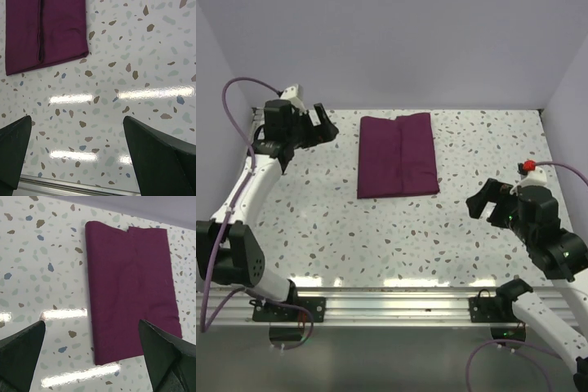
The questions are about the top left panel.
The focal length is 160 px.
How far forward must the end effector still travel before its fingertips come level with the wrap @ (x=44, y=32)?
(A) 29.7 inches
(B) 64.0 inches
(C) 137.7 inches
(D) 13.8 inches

D

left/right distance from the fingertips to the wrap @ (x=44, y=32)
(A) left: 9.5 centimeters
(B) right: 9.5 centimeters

A

